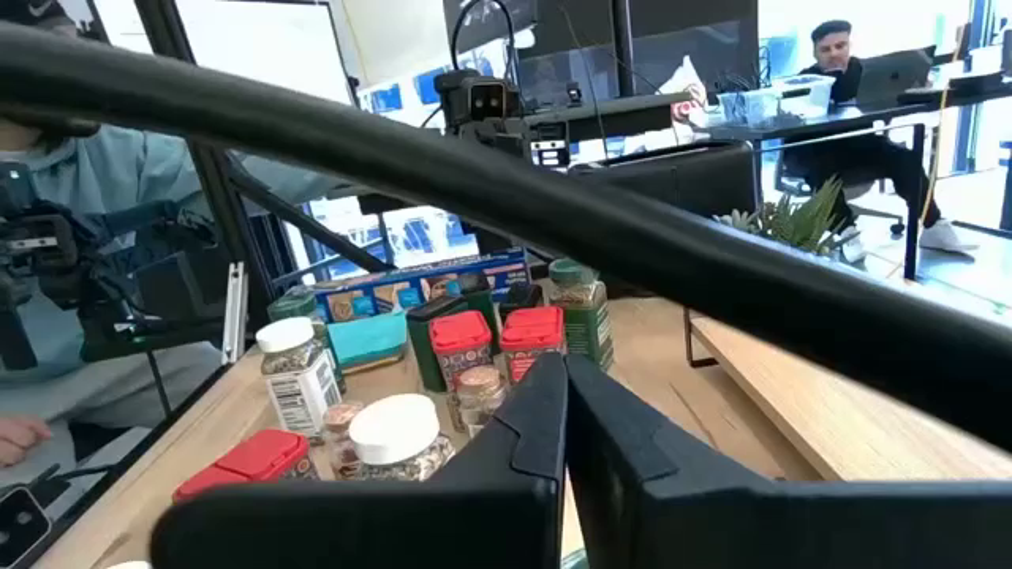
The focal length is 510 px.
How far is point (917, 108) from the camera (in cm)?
213.9
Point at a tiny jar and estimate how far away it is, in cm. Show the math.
Position in the image: (402, 444)
Endpoints: (356, 450), (438, 431)
Span in pixels = √((438 − 356)² + (450 − 431)²) = 84 px
True span ≈ 4.0 cm
Distance from the camera = focal length × true span ÷ span in pixels = 510 × 4.0 ÷ 84 = 24.3 cm
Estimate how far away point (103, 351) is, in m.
0.77
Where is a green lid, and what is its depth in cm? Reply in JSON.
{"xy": [304, 301], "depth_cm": 64.6}
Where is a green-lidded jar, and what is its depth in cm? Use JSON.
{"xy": [577, 294], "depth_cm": 44.9}
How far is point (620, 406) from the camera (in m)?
0.08
